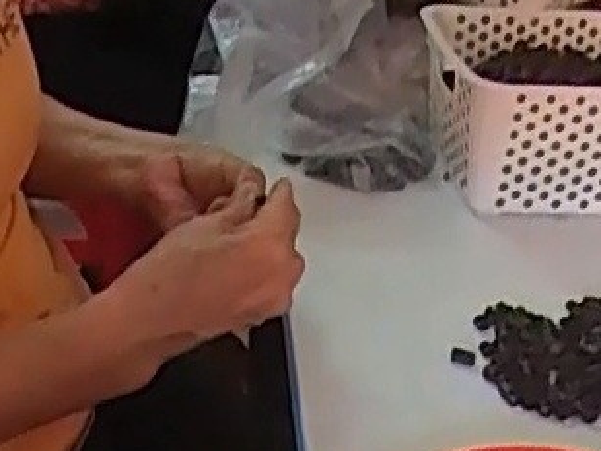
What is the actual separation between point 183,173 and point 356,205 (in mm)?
178

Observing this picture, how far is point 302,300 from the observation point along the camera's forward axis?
706 mm

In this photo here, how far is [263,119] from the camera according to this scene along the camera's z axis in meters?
0.845

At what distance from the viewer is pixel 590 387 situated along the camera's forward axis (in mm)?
644

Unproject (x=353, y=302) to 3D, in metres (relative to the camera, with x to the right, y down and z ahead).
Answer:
(0.034, 0.050, 0.735)

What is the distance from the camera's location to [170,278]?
56.7cm

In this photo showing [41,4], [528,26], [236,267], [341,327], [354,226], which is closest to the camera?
[236,267]

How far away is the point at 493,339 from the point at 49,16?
787 millimetres

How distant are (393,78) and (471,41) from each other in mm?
106

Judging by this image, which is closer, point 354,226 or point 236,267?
point 236,267

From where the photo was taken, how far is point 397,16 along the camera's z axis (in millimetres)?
982

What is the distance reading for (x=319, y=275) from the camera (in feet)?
2.400

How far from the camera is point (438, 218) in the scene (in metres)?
0.832

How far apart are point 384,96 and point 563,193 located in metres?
0.235

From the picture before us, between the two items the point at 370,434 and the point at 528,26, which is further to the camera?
the point at 528,26

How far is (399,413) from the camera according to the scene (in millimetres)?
654

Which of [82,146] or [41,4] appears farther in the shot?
[41,4]

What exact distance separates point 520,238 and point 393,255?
0.104 meters

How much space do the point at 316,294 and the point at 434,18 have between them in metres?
0.290

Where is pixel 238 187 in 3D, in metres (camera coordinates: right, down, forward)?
(-0.036, -0.022, 0.655)

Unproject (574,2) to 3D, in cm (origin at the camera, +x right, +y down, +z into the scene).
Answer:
(23.4, -19.0, 95.3)

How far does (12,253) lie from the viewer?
0.681 meters

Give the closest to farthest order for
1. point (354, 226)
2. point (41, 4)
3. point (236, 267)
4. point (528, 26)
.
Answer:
point (236, 267)
point (354, 226)
point (528, 26)
point (41, 4)
